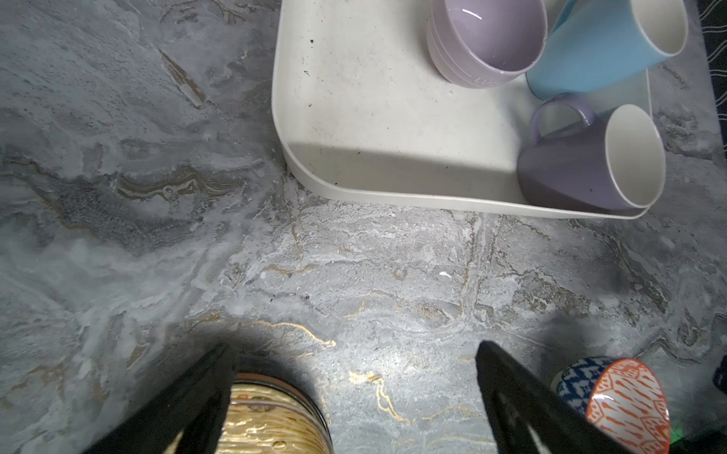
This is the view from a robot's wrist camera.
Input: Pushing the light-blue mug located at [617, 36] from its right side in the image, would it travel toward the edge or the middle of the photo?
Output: the middle
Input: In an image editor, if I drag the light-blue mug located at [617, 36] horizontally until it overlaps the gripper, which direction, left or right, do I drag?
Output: left
